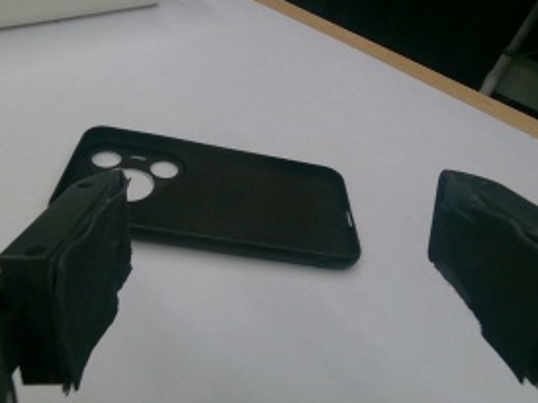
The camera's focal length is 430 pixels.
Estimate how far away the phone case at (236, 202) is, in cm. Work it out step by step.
Real size ≈ 17.0 cm
Endpoints: (64, 170), (353, 224)
Apparent size = √((353 − 64)² + (224 − 170)²) = 294 px
Depth = focal length × real size ÷ apparent size = 430 × 17.0 ÷ 294 = 24.9 cm
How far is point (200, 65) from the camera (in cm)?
37.4
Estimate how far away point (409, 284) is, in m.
0.229
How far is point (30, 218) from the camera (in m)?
0.216
